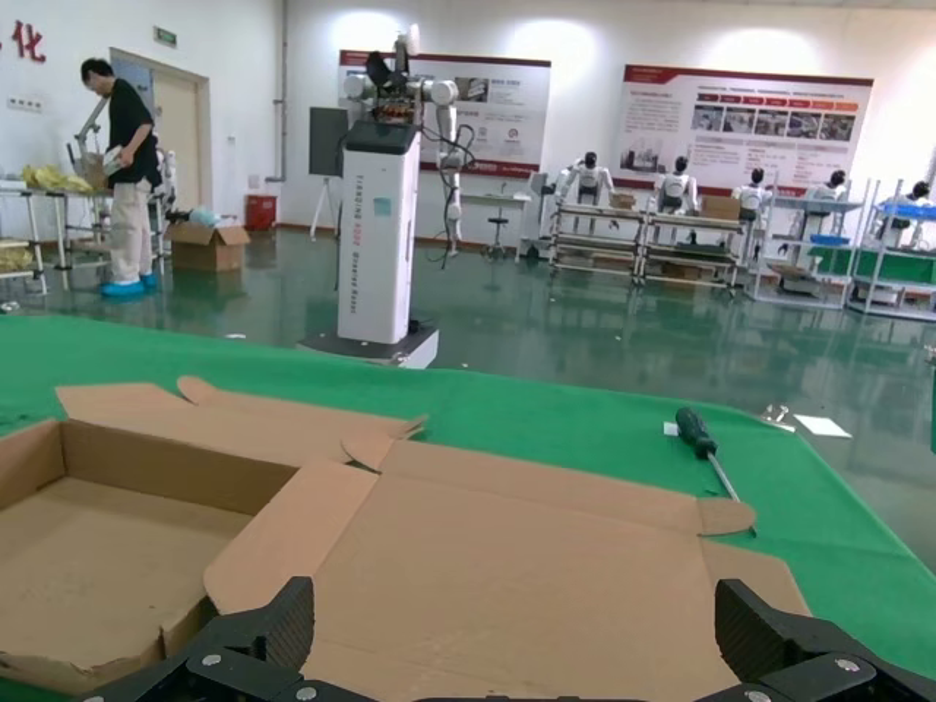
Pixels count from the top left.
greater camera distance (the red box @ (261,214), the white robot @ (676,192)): The red box
